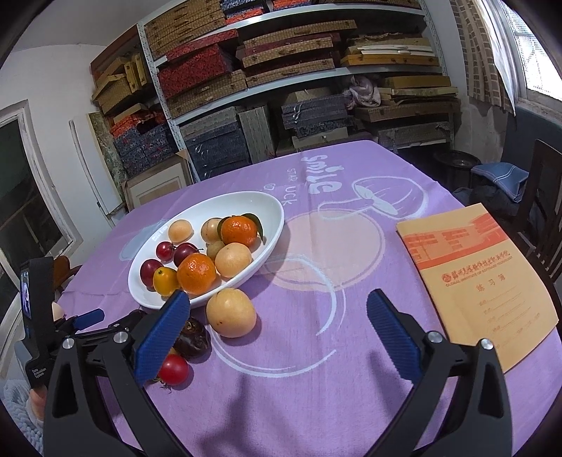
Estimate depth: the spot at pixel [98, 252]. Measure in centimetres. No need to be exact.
about 51 centimetres
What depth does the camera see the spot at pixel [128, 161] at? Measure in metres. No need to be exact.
about 1.38 metres
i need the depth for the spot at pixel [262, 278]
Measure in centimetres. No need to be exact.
about 25 centimetres
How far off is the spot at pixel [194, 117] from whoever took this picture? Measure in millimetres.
about 1197 millimetres
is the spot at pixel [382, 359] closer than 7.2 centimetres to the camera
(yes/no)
no
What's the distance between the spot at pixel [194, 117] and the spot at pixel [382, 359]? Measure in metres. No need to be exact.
about 1.50 metres
